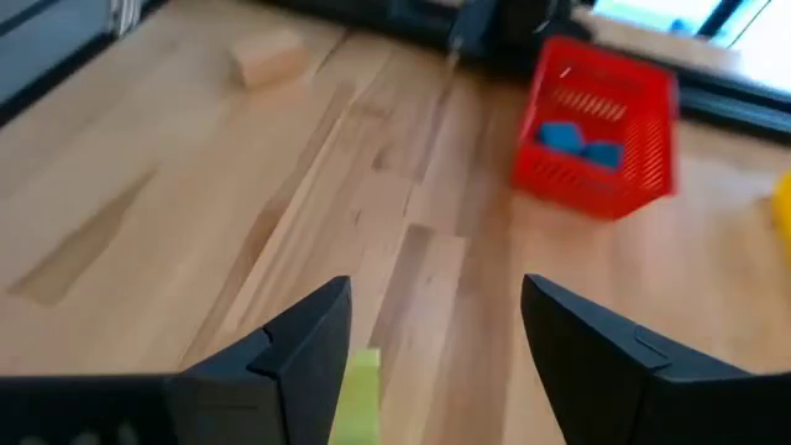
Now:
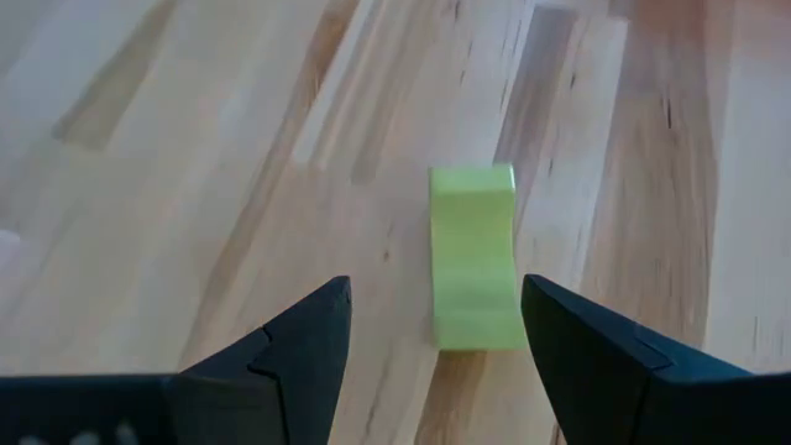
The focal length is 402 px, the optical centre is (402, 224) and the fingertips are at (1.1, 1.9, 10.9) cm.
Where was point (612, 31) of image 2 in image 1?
[456, 246]
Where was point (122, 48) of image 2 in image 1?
[88, 222]
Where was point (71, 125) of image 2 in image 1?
[28, 284]
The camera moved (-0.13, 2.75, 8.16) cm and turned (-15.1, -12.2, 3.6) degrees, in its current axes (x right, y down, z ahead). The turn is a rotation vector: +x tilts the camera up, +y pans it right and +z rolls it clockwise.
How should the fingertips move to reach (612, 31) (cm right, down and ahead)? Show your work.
In image 1: (456, 246)
Lens distortion: small
Without the rotation = (456, 246) rotated by (15.1, 12.2, -3.6) degrees = (548, 130)
Disparity in y = 130 − 31 = 99 px
Pixels from centre = 130 − 224 = -94 px
Depth = (focal length × move down − pixels from centre × move ahead) / disparity = (402 × 2.75 − (-94) × 8.16) / 99 = (1105.5 − (-767.04)) / 99 = 1872.54 / 99 = 18.9 cm
Right of the camera = (x − centre x) × depth / focal length = (612 − 402) × 18.9 / 402 = 9.9 cm
Down from the camera = (y − centre y) × depth / focal length = (31 − 224) × 18.9 / 402 = -9.1 cm
Offset = (right, down, depth) − fingertips = (9.9, -9.1, 18.9) − (1.1, 1.9, 10.9) = (8.8, -11.0, 8.0) cm
Between the fingers? no
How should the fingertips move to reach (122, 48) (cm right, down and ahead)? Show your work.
In image 1: (88, 222)
Lens distortion: small
Without the rotation = (88, 222) rotated by (15.1, 12.2, -3.6) degrees = (199, 136)
Disparity in y = 136 − 48 = 88 px
Pixels from centre = 136 − 224 = -88 px
Depth = (focal length × move down − pixels from centre × move ahead) / disparity = (402 × 2.75 − (-88) × 8.16) / 88 = (1105.5 − (-718.08)) / 88 = 1823.58 / 88 = 20.7 cm
Right of the camera ≈ -14.6 cm
Down from the camera ≈ -9.2 cm
Offset = (right, down, depth) − fingertips = (-14.6, -9.2, 20.7) − (1.1, 1.9, 10.9) = (-15.7, -11.1, 9.8) cm
Between the fingers? no
